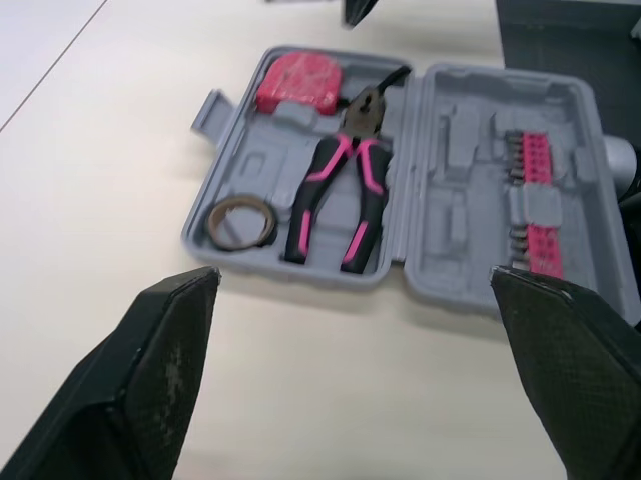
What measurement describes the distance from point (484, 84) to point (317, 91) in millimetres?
126

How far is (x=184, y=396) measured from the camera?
2.91 inches

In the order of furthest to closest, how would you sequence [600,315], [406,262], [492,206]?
1. [492,206]
2. [406,262]
3. [600,315]

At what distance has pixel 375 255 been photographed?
8.98 inches

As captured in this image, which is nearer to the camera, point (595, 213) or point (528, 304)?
point (528, 304)

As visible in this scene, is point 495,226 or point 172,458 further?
point 495,226

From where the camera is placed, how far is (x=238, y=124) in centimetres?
27.3

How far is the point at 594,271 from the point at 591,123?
0.109 m

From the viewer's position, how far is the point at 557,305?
7.4 centimetres

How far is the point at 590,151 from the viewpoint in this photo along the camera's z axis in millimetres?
253

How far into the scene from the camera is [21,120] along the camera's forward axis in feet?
1.017

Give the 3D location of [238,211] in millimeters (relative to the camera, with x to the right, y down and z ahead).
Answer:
(-52, -19, 244)

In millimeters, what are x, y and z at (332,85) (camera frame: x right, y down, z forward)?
(6, -116, 291)

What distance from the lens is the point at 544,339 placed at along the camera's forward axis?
3.08 inches

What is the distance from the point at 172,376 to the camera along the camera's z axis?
2.70 inches

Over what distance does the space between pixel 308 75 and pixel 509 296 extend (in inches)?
9.81

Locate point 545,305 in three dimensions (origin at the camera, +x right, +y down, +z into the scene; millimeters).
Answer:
(44, 13, 78)

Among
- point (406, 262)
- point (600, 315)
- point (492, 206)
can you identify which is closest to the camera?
point (600, 315)

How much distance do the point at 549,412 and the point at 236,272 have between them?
18.6 centimetres

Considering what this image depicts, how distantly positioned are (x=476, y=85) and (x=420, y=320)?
0.632ft

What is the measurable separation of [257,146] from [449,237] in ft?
0.472

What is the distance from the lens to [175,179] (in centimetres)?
27.4

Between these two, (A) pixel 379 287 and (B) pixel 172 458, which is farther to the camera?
(A) pixel 379 287
